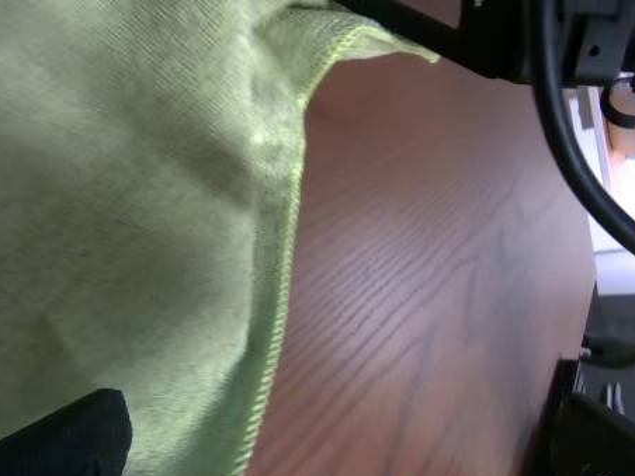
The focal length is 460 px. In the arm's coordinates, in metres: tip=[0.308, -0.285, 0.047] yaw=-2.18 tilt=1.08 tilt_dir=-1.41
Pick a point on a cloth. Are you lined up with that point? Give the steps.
Cloth: at (68, 184)
Spot straight below the gripper: (184, 397)
Gap right in the image ~ -0.035 m
Gap up in the image ~ 0.051 m
Image right, in the arm's axes = (cos(yaw), sin(yaw)) = (cos(-2.18), sin(-2.18)) = (-0.572, -0.820)
Image up, in the arm's axes = (-sin(yaw), cos(yaw)) = (0.820, -0.572)
Move = gap right * image right + gap up * image up = -0.035 * (-0.572, -0.820) + 0.051 * (0.820, -0.572) = (0.062, 0.000) m
New position = tip + move = (0.308, -0.285) + (0.062, 0.000) = (0.370, -0.285) m
Distance to move = sqrt(0.062**2 + 0.000**2) = 0.062 m
Lined up (within 0.02 m)? 0.062 >= 0.02, so no
